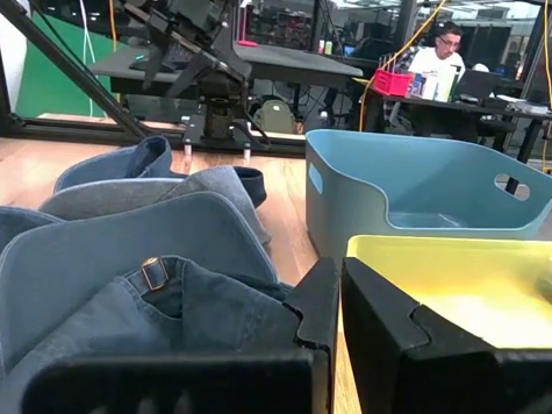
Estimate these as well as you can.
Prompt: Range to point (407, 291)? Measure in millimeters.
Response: approx. 375 millimeters

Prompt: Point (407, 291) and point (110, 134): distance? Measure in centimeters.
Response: approx. 58.9 centimeters

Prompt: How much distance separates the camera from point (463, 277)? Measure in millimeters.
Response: approx. 377 millimeters

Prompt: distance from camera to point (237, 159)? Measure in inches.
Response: approx. 27.8 inches

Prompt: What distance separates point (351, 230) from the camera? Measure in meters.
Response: approx. 0.360 meters

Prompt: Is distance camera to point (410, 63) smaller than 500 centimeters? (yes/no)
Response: yes

